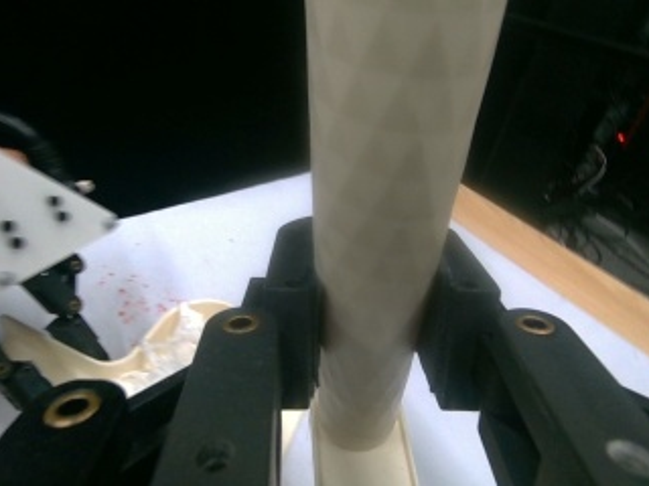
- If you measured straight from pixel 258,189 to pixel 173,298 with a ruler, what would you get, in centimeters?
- 17.4cm
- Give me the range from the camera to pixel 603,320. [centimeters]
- 37.7cm
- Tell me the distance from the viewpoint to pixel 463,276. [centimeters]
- 8.0cm
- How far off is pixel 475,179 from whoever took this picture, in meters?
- 1.483m
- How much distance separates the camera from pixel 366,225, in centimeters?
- 6.9cm
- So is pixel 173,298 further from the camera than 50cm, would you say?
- no
